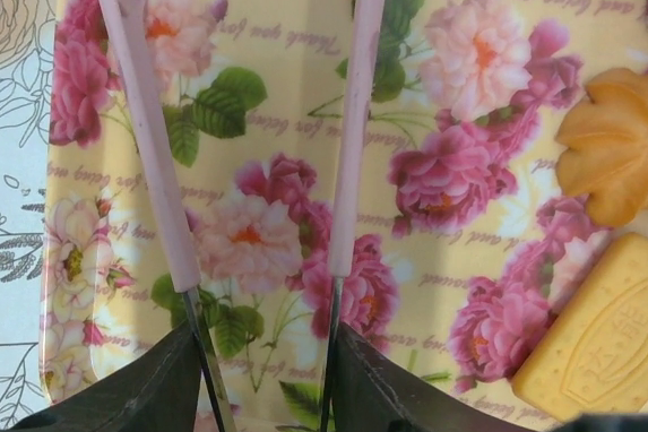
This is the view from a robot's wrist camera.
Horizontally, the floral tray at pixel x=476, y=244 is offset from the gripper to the right.
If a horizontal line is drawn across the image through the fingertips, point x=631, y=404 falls below it.
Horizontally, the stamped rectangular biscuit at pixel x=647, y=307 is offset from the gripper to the right.
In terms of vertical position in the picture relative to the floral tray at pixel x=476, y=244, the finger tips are further down.
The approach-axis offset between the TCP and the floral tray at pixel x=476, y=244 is 17 mm.
